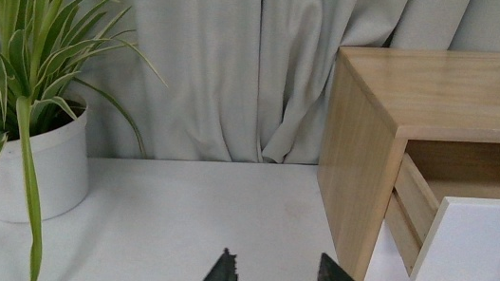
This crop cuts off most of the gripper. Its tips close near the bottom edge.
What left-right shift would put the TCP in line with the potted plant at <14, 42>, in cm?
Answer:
21.8 cm left
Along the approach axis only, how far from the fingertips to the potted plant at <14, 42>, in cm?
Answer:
About 30.2 cm
